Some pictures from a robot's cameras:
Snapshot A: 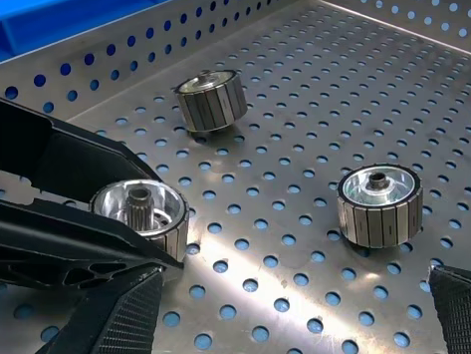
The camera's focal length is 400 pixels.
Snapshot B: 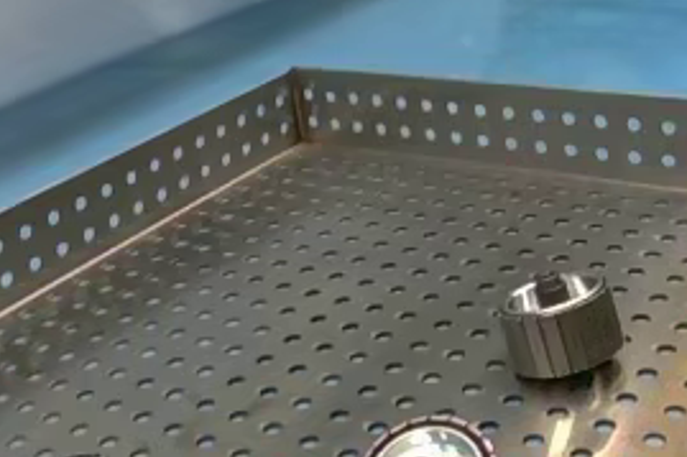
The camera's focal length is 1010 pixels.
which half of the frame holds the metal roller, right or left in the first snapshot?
right

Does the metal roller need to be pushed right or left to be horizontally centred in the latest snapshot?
left

